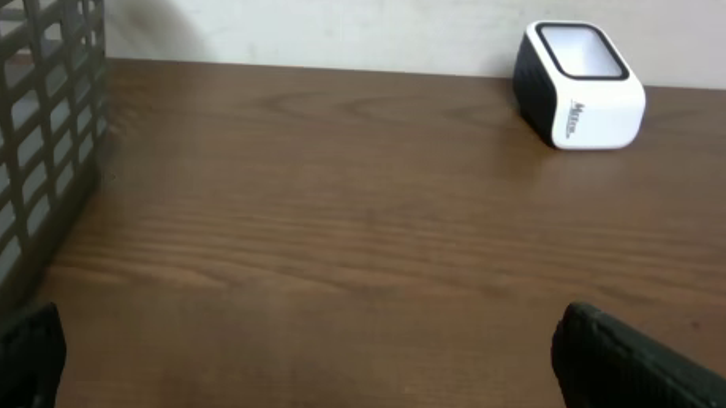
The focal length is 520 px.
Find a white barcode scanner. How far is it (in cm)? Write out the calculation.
Position in the image: (579, 92)
Edge pixels: (513, 85), (641, 85)
Apparent size = 641 - 513 = 128 px
Real size: about 11.8 cm
Depth = focal length * real size / apparent size = 520 * 11.8 / 128 = 47.9 cm
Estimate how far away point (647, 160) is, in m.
0.48
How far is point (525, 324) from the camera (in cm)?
30.7
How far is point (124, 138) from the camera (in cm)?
46.4
